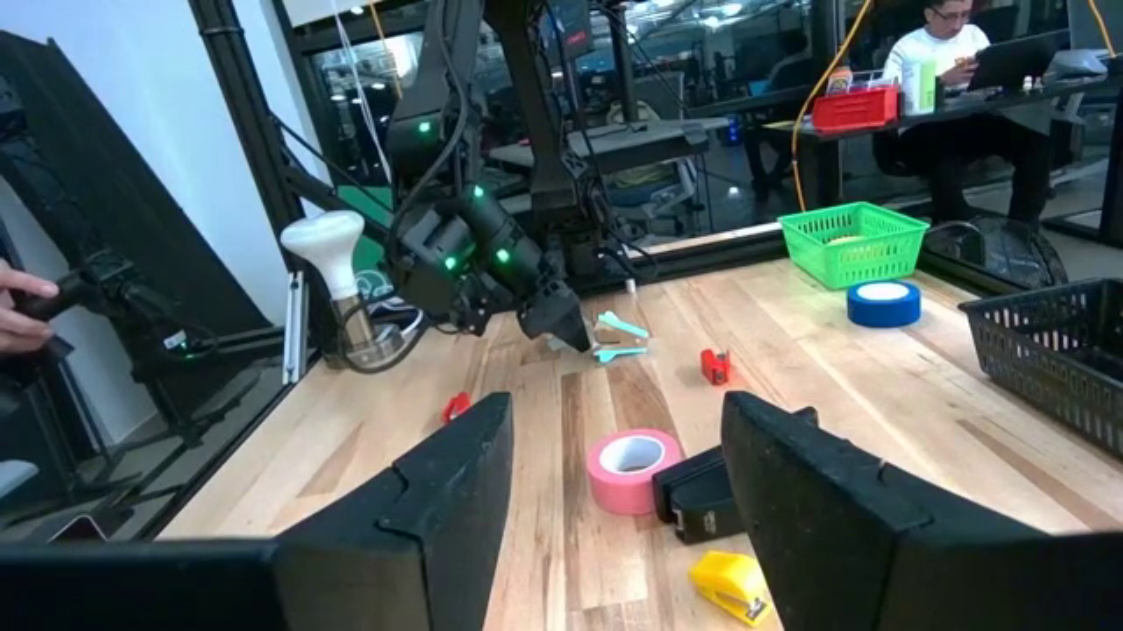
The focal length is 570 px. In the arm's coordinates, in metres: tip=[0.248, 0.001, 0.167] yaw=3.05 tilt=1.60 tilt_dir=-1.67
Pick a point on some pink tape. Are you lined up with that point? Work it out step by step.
Pink tape: at (634, 454)
Spot straight below the gripper: below the image
Gap right in the image ≈ -0.002 m
Gap up in the image ≈ 0.227 m
Image right, in the arm's axes = (cos(yaw), sin(yaw)) = (cos(3.05), sin(3.05)) = (-0.996, 0.091)
Image up, in the arm's axes = (-sin(yaw), cos(yaw)) = (-0.091, -0.996)
Move = gap right × image right + gap up × image up = -0.002 × (-0.996, 0.091) + 0.227 × (-0.091, -0.996) = (-0.019, -0.226) m
New position = tip + move = (0.248, 0.001) + (-0.019, -0.226) = (0.229, -0.225) m
Length of the move = √((-0.019)² + (-0.226)²) = 0.227 m
Lined up (within 0.02 m)? 0.227 ≥ 0.02, so no
